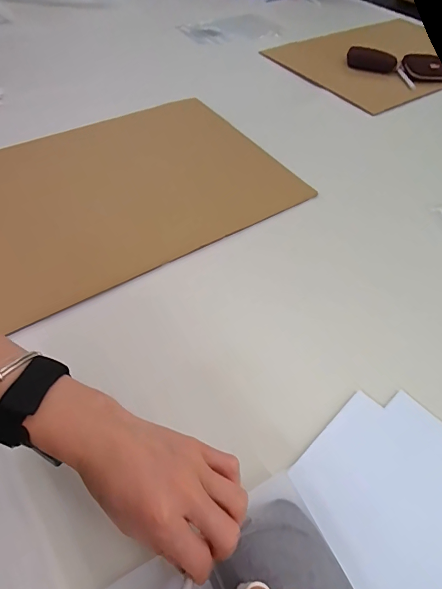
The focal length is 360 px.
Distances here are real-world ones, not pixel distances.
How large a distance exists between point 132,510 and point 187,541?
4.0 centimetres

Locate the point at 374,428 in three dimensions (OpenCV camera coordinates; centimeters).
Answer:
(15.1, 13.2, 35.3)

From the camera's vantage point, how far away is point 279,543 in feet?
0.878

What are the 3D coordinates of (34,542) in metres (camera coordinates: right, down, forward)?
(-0.151, 0.201, 0.290)

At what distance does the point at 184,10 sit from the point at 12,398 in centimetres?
128.8

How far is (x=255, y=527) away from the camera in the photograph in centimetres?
27.2

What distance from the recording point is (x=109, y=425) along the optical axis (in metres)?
0.254

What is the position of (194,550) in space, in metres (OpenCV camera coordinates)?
(-0.017, 0.163, 0.227)

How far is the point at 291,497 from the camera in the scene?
29.3 cm

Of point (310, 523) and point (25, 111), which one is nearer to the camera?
point (310, 523)

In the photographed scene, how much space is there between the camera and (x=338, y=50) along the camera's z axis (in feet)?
2.869

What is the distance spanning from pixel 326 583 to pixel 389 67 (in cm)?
96.3

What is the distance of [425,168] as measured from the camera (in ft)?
2.192

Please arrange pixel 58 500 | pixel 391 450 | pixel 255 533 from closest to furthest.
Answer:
1. pixel 255 533
2. pixel 58 500
3. pixel 391 450

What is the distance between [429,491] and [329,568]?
0.125 m

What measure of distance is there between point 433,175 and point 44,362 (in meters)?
0.711

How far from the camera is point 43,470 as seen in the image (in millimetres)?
312

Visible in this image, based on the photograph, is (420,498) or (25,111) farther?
(25,111)

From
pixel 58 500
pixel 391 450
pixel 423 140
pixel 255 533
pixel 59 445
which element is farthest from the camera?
pixel 423 140

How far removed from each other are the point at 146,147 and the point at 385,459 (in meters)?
0.627

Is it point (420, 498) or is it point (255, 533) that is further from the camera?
point (420, 498)

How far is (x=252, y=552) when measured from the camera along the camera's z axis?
0.265 metres

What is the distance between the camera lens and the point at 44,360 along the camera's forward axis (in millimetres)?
273
